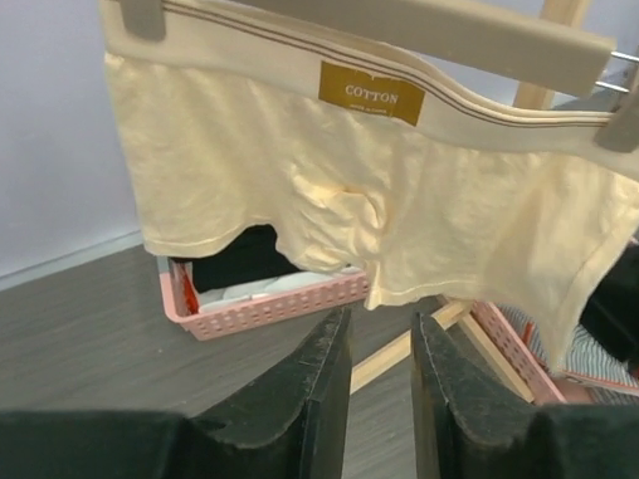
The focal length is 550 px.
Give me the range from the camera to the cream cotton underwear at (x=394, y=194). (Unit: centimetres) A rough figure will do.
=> About 35 centimetres
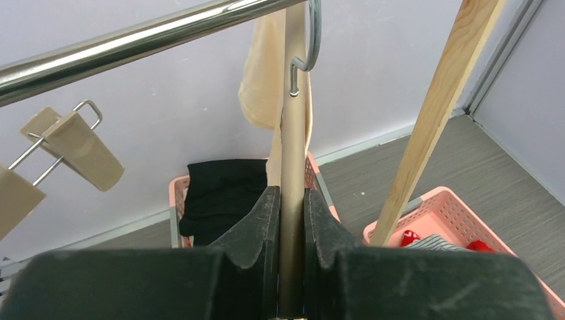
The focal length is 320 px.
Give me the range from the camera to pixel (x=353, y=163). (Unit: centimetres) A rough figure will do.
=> About 77 centimetres
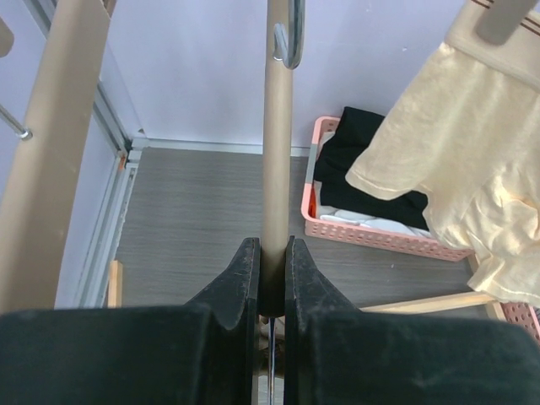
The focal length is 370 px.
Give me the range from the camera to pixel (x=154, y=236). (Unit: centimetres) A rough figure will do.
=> About 63 centimetres
